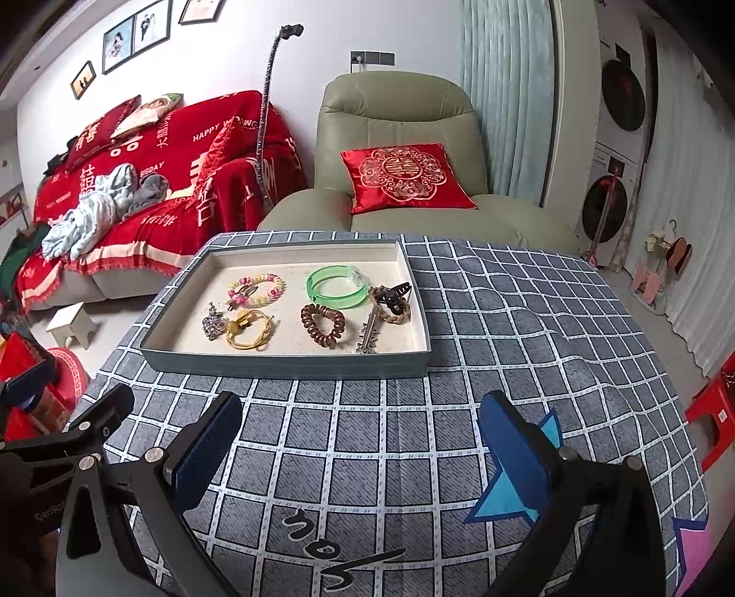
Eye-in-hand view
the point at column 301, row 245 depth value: 39 centimetres
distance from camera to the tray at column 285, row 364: 23 centimetres
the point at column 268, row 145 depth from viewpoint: 118 centimetres
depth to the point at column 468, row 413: 22 centimetres
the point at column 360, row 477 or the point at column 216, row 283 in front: The point at column 360, row 477
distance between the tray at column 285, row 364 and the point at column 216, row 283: 22 centimetres
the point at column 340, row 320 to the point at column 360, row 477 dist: 15 centimetres
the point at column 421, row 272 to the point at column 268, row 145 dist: 124 centimetres
